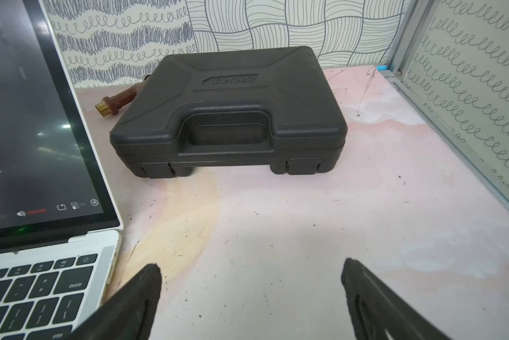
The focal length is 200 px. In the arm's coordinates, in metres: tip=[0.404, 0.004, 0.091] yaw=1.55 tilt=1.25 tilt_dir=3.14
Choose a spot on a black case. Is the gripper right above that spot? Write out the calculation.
Black case: at (230, 108)
Going straight down, the gripper lands at: (257, 308)
Error right in the picture ≈ -0.024 m
Error up in the picture ≈ 0.152 m
Picture right, in the arm's axes = (cos(yaw), sin(yaw)) = (cos(1.55), sin(1.55)) = (0.021, 1.000)
Picture up, in the arm's axes = (-sin(yaw), cos(yaw)) = (-1.000, 0.021)
Move = error right * picture right + error up * picture up = -0.024 * (0.021, 1.000) + 0.152 * (-1.000, 0.021) = (-0.153, -0.021) m
Target = tip + move = (0.404, 0.004) + (-0.153, -0.021) = (0.251, -0.017) m
Length of the move = sqrt((-0.153)^2 + (-0.021)^2) = 0.154 m
Lined up (within 0.02 m)? 0.154 >= 0.02, so no
